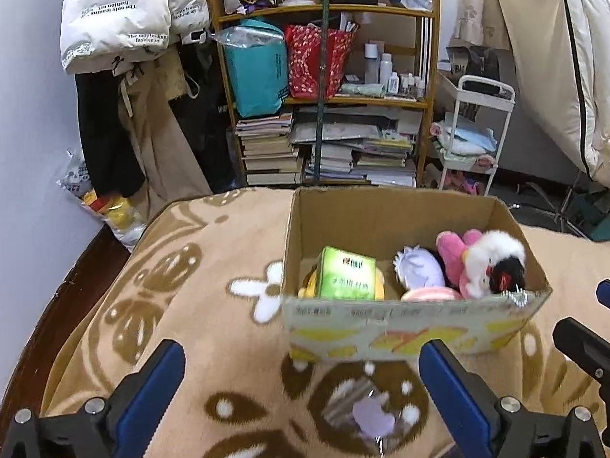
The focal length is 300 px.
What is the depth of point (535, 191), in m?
1.026
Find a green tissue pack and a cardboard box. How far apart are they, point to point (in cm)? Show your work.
Green tissue pack: pixel (345, 274), depth ≈ 25.5 cm
Cardboard box: pixel (374, 222), depth ≈ 32.4 cm
Gap across the image ≈ 7.0 cm
Depth gap = 32.4 - 25.5 = 6.9 cm
Straight-line distance = sqrt(gap across the image^2 + depth gap^2) = sqrt(7.0^2 + 6.9^2) = 9.8 cm
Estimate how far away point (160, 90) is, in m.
0.761
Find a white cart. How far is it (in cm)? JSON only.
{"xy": [462, 97], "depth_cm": 63.6}
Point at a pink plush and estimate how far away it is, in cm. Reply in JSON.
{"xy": [451, 246], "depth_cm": 28.1}
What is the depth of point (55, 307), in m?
0.817
